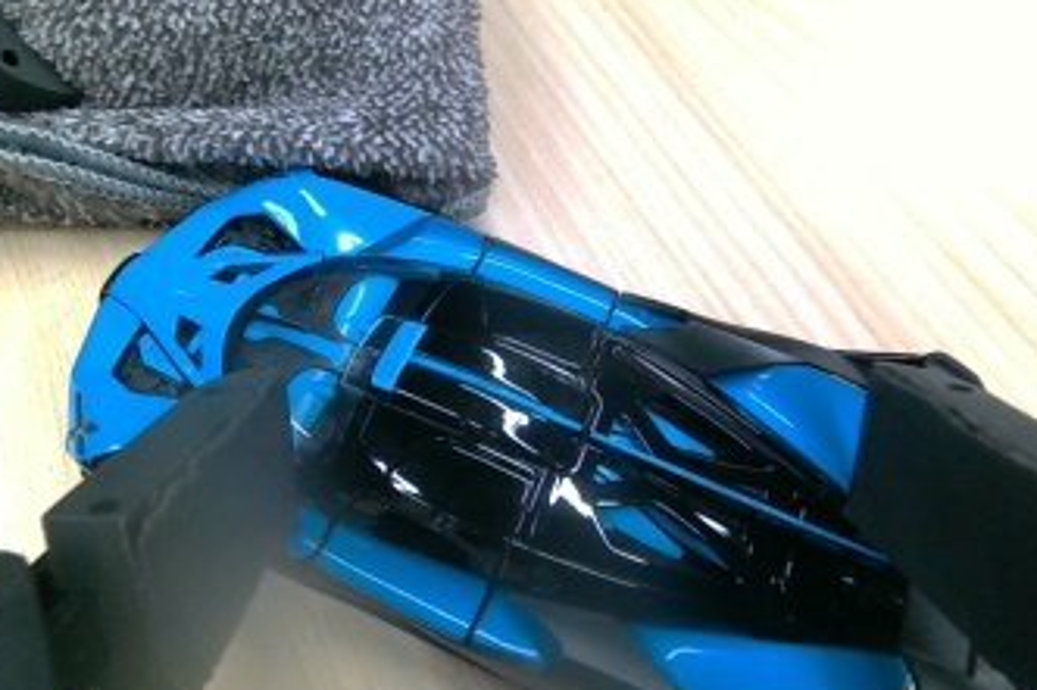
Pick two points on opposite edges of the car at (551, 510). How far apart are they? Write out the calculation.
Real size ≈ 5.4 cm
Opposite edges: (504, 673), (615, 292)
Size in the image = √((615 - 504)² + (673 - 292)²) = 397 px
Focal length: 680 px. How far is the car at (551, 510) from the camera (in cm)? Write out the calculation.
Distance = focal length × real size / size in the image = 680 × 5.4 / 397 = 9.2 cm
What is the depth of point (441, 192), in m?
0.13
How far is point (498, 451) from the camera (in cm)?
8.5
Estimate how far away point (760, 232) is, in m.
0.15
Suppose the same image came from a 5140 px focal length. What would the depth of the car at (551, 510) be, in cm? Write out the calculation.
Distance = focal length × real size / size in the image = 5140 × 5.4 / 397 = 69.9 cm
